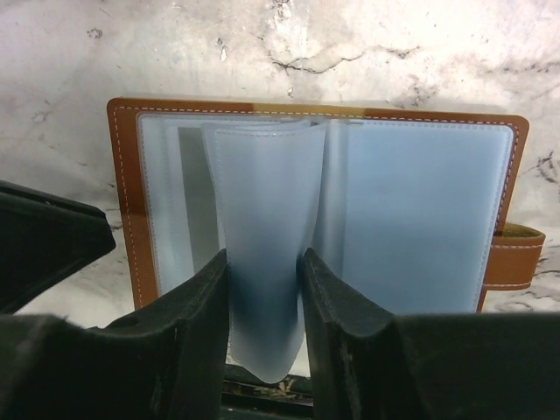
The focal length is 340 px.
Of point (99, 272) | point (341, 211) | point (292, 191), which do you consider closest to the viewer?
point (292, 191)

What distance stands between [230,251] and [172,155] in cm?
4.7

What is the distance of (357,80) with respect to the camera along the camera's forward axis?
0.428 feet

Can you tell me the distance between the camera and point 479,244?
0.438ft

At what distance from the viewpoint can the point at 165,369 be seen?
0.062 metres

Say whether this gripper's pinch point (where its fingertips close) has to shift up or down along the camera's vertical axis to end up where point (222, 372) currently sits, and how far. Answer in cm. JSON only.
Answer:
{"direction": "down", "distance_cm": 3.6}

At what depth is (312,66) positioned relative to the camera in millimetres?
130

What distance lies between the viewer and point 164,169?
0.141 m

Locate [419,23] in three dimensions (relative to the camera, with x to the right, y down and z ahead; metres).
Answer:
(0.049, -0.068, 0.123)

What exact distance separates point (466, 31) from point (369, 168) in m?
0.060

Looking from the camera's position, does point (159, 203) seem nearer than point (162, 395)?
No

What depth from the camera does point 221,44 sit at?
0.427 ft

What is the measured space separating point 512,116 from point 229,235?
0.115m

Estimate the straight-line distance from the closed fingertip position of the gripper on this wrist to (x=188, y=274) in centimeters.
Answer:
3.9

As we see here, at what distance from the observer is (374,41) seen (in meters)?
0.126

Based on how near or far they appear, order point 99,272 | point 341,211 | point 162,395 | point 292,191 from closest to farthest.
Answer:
point 162,395, point 292,191, point 341,211, point 99,272

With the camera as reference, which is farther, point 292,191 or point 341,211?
point 341,211

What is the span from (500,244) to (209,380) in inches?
4.65

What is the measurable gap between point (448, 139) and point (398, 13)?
1.92 inches

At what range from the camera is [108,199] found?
0.507 feet

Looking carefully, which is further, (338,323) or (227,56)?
(227,56)

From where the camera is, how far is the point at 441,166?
12.6 cm

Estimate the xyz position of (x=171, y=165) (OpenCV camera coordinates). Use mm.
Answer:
(-45, -19, 139)

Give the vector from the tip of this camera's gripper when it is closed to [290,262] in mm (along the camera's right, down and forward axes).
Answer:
(9, -1, -23)

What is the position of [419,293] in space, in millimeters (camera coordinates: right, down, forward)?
(57, 34, 142)

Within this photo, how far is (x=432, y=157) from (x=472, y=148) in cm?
1.4

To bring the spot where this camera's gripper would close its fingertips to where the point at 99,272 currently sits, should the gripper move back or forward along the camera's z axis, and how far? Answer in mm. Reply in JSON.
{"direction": "forward", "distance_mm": 19}
